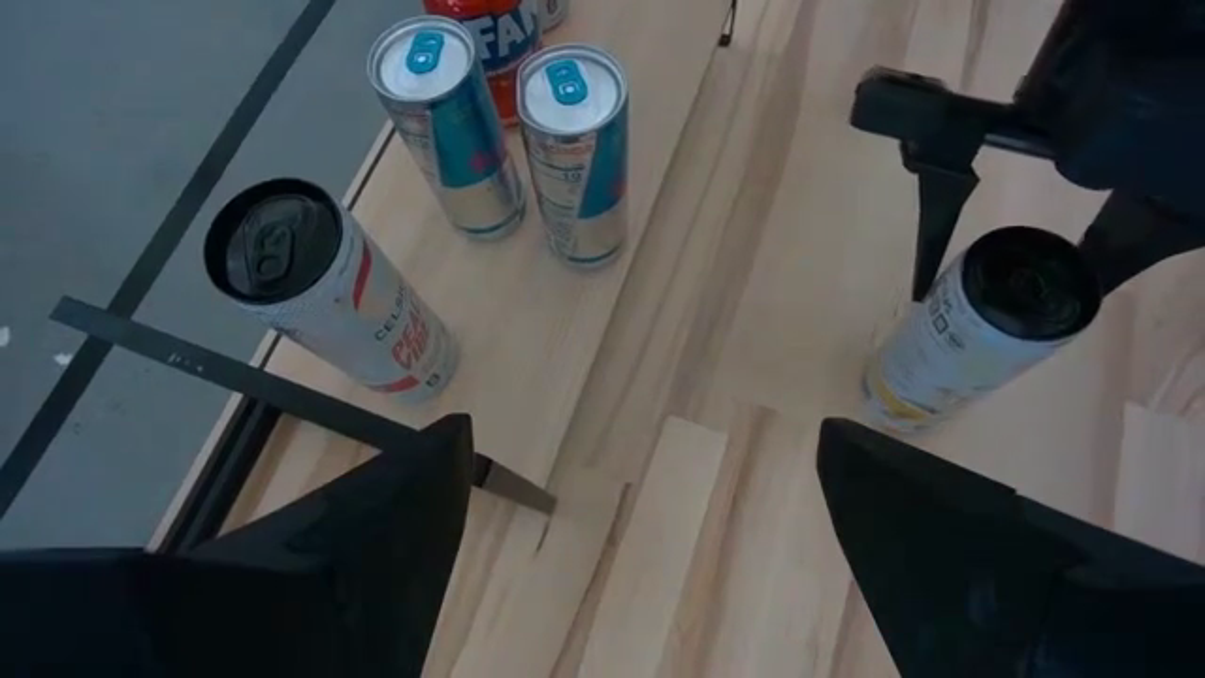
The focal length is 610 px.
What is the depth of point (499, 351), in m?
0.377
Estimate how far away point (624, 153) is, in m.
0.299
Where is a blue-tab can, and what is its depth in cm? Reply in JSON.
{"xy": [424, 66], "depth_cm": 28.1}
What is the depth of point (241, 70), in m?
1.628
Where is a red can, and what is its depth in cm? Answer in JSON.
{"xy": [503, 34], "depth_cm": 35.0}
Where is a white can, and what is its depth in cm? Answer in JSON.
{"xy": [298, 264], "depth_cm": 22.9}
